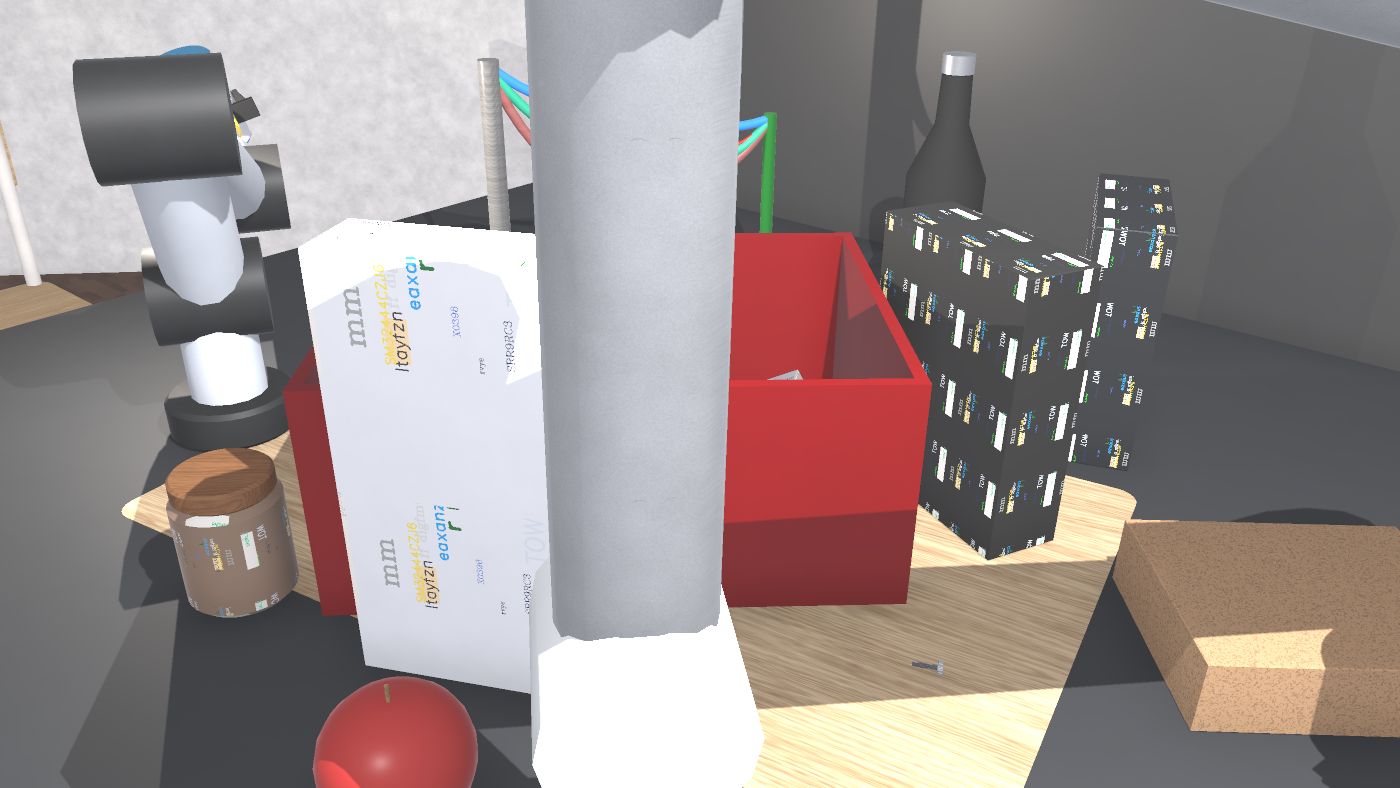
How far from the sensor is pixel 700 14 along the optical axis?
0.972ft

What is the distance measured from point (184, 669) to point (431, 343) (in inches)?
11.65

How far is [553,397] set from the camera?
35.6 centimetres

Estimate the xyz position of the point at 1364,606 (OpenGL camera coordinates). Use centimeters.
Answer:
(41.3, -13.2, -68.0)

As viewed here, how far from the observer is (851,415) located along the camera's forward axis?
691mm

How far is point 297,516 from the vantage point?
2.790 ft

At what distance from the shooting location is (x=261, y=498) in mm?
715

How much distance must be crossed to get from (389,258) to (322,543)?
0.801 feet

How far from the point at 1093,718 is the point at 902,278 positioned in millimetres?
344

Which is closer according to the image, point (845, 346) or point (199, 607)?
point (199, 607)

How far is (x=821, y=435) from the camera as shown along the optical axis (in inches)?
27.41

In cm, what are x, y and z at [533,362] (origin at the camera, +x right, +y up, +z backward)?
(-8.7, 1.6, -56.9)

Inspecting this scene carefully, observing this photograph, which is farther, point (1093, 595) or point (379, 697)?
point (1093, 595)

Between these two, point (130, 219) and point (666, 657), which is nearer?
point (666, 657)

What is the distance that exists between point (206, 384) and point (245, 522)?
0.896ft

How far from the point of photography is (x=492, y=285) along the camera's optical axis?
0.555 meters

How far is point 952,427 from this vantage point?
2.670 ft

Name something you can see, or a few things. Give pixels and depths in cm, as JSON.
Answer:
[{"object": "box", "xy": [1270, 622], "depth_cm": 66.5}]
